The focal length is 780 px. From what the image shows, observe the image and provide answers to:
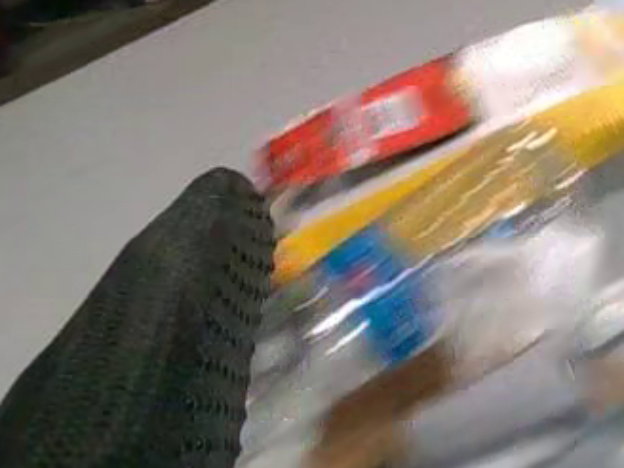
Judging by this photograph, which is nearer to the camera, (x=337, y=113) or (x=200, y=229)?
(x=200, y=229)

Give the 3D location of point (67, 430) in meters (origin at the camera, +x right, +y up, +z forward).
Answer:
(-0.019, -0.015, 0.064)

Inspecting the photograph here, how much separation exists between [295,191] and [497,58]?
9.7cm

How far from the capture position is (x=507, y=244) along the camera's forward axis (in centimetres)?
19.7

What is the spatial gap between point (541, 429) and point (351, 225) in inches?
4.41

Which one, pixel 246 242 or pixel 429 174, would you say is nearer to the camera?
pixel 246 242

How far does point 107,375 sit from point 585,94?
23.1cm

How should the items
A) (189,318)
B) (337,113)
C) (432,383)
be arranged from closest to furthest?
(189,318) → (432,383) → (337,113)

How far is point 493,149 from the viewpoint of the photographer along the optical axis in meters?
0.26

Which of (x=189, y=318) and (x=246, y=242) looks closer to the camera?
(x=189, y=318)

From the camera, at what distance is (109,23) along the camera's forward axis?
1034mm

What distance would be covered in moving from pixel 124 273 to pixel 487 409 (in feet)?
0.42

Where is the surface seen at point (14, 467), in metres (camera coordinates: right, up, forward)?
(-0.022, -0.017, 0.062)

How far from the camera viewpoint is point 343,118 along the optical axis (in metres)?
0.31

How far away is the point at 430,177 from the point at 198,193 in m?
0.19

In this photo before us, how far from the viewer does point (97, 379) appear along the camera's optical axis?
0.07 m

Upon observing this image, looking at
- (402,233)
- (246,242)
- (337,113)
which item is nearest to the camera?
(246,242)

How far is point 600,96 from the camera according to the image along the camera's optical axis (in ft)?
0.85

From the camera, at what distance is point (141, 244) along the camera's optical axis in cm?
8.3

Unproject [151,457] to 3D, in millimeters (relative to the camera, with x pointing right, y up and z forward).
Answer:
(-13, -18, 67)

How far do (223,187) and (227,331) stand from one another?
0.02 metres

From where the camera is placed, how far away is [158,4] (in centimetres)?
103.2

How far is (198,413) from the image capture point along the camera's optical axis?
0.249 feet
